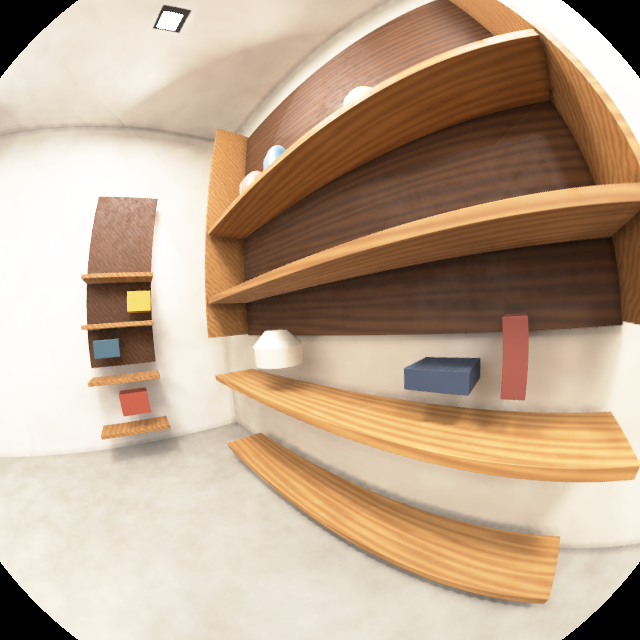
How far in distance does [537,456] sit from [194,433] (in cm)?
228.2

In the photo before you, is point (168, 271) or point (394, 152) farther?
point (168, 271)

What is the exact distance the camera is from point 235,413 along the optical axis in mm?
2106

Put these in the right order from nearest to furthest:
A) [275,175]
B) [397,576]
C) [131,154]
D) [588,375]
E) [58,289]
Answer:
[588,375]
[397,576]
[275,175]
[58,289]
[131,154]

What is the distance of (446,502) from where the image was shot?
2.218ft

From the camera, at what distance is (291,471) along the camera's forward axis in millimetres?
1129

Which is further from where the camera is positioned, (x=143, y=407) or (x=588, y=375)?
(x=143, y=407)

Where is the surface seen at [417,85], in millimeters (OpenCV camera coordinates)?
(270, -649, 403)

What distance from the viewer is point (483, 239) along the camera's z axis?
450mm

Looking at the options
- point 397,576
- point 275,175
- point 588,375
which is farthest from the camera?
point 275,175

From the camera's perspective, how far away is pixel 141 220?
1.465 meters

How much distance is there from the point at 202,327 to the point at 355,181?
1.720m

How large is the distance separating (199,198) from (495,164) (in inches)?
91.67

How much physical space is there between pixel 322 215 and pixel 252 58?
1624 mm

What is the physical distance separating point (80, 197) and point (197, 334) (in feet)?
5.586

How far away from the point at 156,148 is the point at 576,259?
117.38 inches

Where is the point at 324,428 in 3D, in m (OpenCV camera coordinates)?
(0.014, 0.336, 0.697)

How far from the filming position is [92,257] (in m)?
1.198

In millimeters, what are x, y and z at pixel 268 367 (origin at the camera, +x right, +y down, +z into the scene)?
(-221, 204, 1010)

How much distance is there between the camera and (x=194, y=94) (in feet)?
4.077

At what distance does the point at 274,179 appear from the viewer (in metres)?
0.923

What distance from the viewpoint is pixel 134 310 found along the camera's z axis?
1322mm
